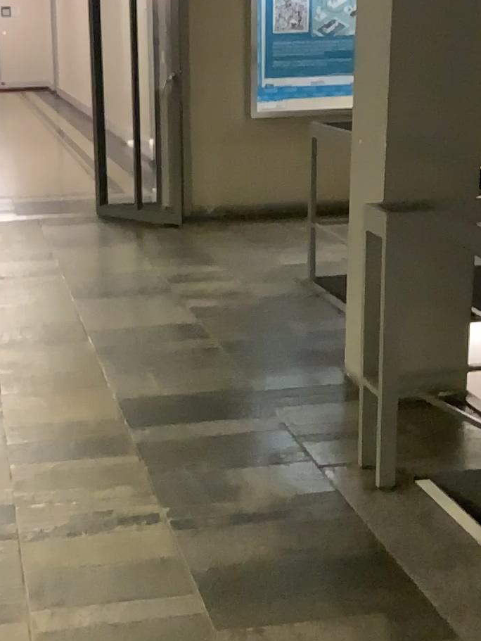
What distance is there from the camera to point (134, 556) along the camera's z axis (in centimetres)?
318

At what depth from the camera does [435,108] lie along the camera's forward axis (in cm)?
419

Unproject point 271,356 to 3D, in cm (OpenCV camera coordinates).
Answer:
(14, 16, 495)

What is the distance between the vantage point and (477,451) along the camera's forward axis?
3873 mm

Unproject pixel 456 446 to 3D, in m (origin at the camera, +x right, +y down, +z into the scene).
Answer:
(0.76, 0.44, 4.02)

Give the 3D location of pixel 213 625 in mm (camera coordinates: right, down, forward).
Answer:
(-68, 771, 2831)

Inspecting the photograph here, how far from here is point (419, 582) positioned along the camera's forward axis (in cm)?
305

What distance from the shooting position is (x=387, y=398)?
3.99 meters

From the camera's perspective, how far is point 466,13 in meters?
4.15

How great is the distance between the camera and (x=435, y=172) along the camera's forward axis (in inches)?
165

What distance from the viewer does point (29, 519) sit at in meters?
3.39

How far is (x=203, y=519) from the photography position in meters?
3.41
